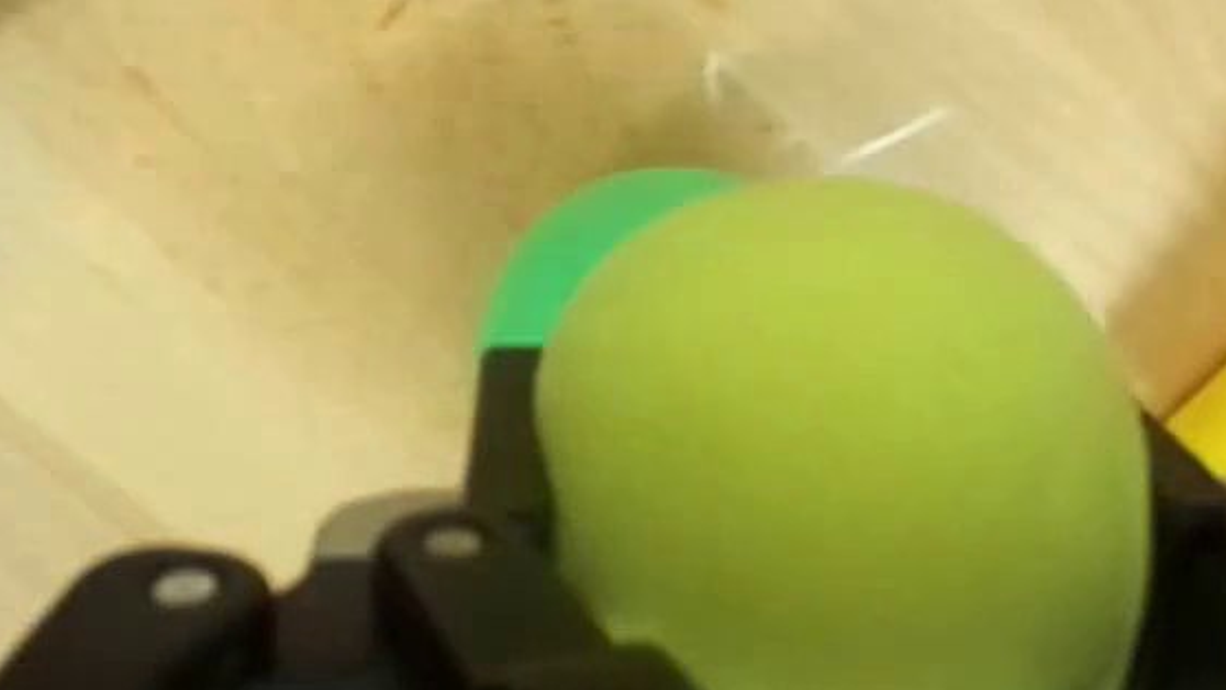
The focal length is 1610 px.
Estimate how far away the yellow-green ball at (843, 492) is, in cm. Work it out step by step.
Actual span ≈ 5.2 cm
Opposite edges: (550, 488), (1149, 498)
Span in the image = √((1149 − 550)² + (498 − 488)²) = 599 px
Depth = focal length × actual span ÷ span in the image = 1610 × 5.2 ÷ 599 = 14.0 cm
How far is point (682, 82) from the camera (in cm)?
26.2
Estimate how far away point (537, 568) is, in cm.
12.0
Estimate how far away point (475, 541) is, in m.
0.12
